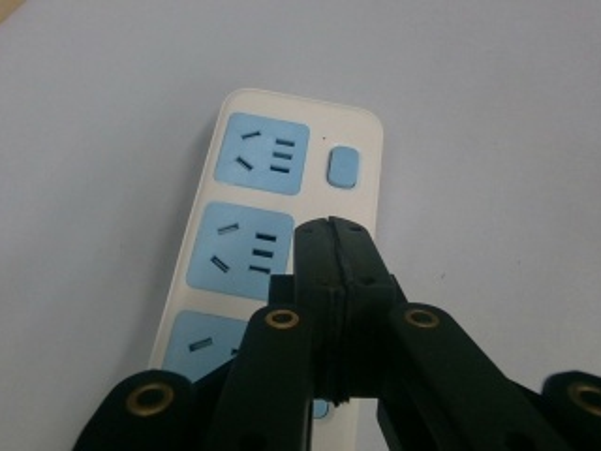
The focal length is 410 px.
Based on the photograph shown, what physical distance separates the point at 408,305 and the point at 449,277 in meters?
0.119

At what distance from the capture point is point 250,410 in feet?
0.171

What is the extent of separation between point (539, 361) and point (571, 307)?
3.1 centimetres

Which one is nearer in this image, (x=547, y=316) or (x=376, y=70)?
(x=547, y=316)

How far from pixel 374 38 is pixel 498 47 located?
0.242 ft

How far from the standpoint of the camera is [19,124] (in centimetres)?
19.2

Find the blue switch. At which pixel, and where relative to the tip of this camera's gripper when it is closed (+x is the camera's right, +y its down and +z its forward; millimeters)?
(344, 166), offset (11, -32, 54)

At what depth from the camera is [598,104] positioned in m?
0.232

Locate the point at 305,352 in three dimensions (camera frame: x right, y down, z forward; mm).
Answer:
(1, 20, 63)

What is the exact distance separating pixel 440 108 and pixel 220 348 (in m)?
0.168

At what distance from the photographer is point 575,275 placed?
0.630 ft

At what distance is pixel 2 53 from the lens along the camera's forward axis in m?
0.206

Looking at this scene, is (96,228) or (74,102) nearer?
(96,228)

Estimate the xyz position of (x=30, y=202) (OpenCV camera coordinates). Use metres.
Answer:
(-0.121, -0.011, 0.179)

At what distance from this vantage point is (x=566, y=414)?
5.5cm

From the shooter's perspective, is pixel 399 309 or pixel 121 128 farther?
pixel 121 128

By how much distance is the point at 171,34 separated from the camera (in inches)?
8.70

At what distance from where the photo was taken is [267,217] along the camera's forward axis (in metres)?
0.157
